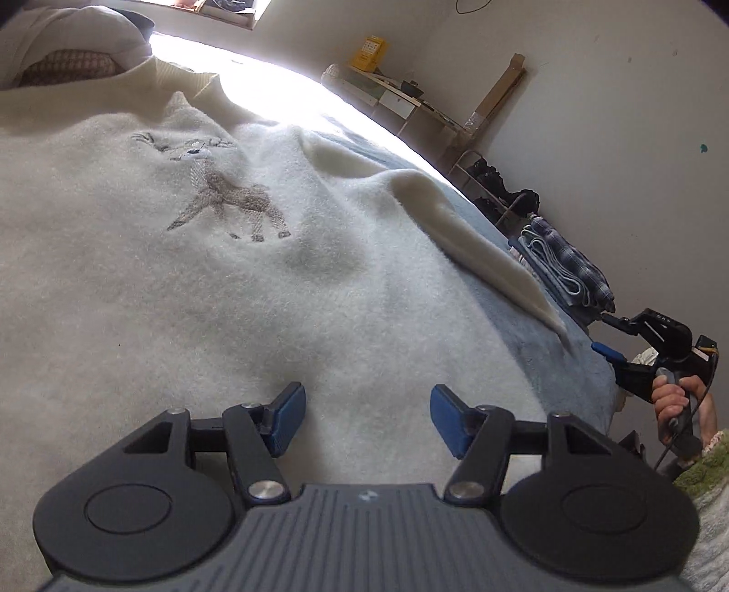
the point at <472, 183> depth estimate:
1765 millimetres.
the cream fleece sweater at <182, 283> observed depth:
157 millimetres.
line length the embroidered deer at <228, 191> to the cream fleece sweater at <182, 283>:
112 millimetres.
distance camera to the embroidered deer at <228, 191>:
237 millimetres.
